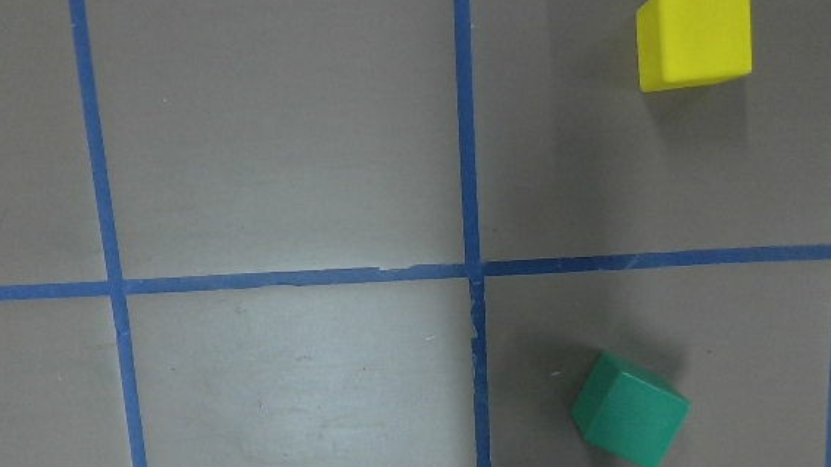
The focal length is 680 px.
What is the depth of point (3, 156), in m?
0.441
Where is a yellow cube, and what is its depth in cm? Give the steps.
Position in the image: (694, 30)
Opposite edges: (636, 42), (750, 30)
Span in pixels = sqrt((750 - 636)^2 + (42 - 30)^2) = 115 px
Real span: about 6.3 cm
Depth = focal length * real span / span in pixels = 680 * 6.3 / 115 = 37.3 cm
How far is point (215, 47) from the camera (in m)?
0.428
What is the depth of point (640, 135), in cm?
43.3
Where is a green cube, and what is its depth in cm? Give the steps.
Position in the image: (630, 411)
Opposite edges: (583, 389), (675, 435)
Span in pixels = sqrt((675 - 583)^2 + (435 - 389)^2) = 103 px
Real span: about 6.2 cm
Depth = focal length * real span / span in pixels = 680 * 6.2 / 103 = 40.9 cm
